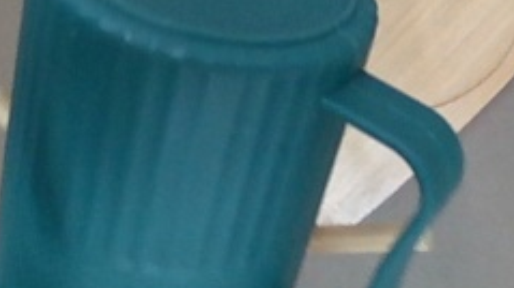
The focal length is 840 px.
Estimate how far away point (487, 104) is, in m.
0.404
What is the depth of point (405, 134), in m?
0.170
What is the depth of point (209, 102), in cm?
16.0
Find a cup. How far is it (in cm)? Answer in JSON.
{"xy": [192, 78], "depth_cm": 15.7}
